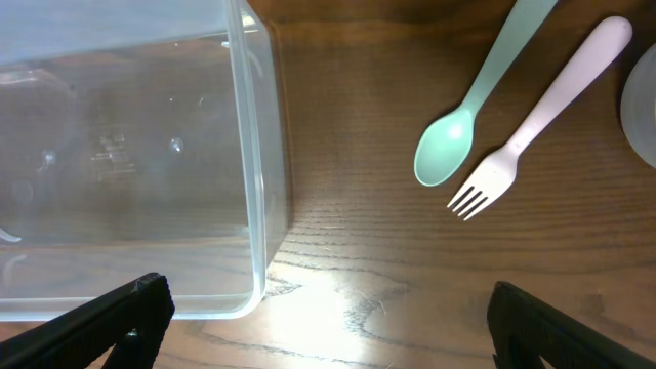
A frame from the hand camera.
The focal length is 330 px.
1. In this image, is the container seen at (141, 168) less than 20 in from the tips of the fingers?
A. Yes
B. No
A.
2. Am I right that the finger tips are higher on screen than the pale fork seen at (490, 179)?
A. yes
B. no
B.
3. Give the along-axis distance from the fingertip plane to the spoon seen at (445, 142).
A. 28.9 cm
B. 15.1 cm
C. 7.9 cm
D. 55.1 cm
B.
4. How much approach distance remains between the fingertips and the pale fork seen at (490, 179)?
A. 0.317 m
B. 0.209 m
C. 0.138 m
C.
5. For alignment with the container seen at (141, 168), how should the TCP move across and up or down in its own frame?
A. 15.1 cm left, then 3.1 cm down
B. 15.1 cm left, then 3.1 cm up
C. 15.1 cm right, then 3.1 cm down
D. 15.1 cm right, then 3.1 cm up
A.
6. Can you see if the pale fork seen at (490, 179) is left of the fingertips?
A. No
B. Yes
A.
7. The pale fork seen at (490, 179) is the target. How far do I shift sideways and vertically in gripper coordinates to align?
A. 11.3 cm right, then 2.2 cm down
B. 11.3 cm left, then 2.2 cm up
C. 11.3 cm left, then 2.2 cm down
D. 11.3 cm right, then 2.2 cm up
A.
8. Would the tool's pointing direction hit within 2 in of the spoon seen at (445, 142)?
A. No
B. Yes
A.
